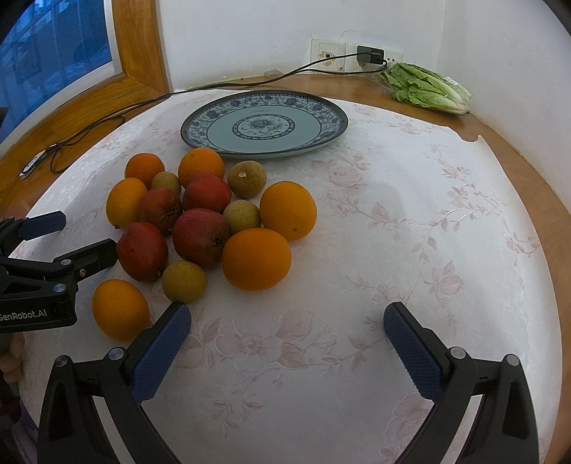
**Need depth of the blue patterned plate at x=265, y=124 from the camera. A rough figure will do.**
24 cm

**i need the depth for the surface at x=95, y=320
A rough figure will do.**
8 cm

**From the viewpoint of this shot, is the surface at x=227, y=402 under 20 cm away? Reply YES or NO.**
YES

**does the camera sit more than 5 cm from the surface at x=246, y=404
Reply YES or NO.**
YES

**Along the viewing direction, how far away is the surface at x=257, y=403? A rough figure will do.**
8 cm

